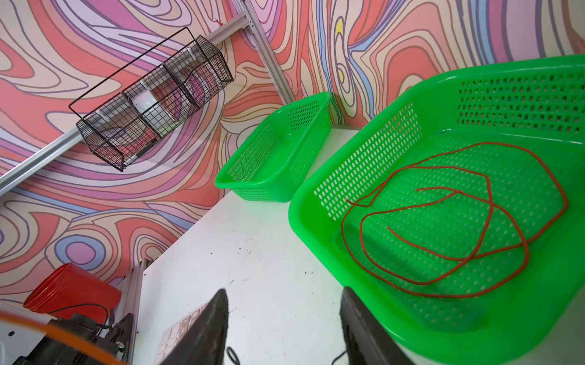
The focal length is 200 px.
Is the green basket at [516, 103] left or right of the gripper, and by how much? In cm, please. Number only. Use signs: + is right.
33.9
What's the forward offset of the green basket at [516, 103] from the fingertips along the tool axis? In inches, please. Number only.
10.0
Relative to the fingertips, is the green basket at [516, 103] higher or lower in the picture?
higher
